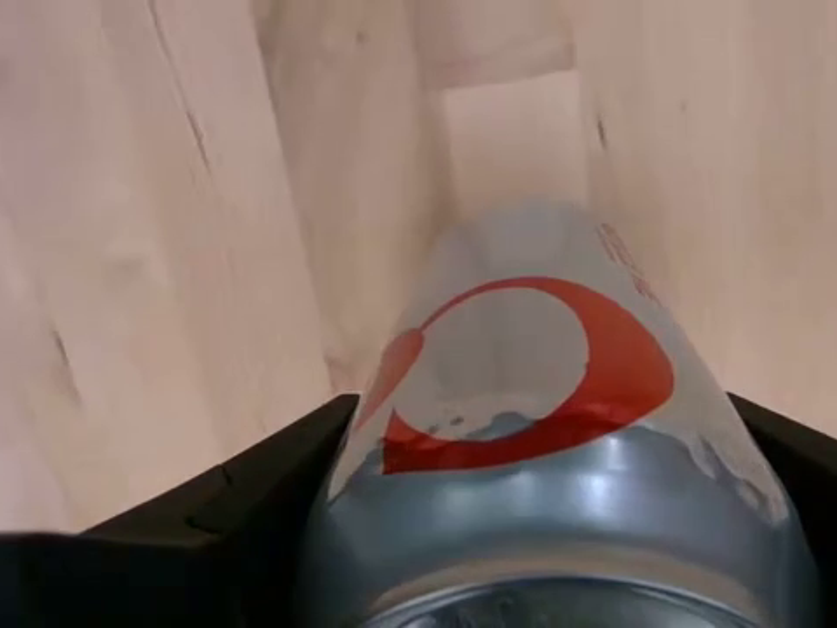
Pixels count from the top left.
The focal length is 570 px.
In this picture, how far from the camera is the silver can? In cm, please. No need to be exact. 5 centimetres
